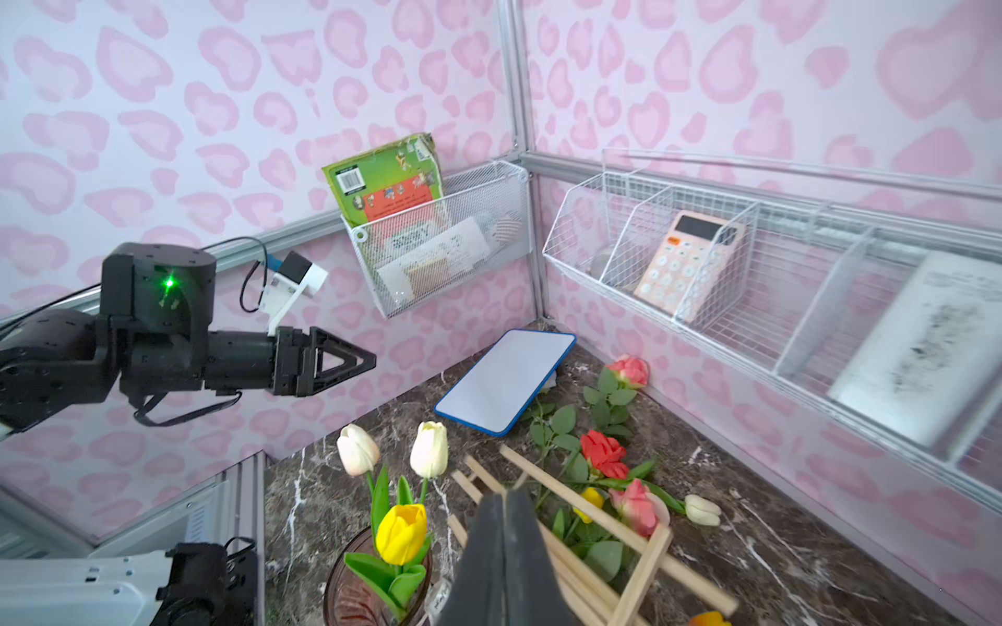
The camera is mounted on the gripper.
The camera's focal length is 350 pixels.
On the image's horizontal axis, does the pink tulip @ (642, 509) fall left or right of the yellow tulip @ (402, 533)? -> right
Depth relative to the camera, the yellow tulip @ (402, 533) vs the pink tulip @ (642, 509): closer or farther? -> closer
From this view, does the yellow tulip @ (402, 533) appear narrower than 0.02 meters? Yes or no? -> no
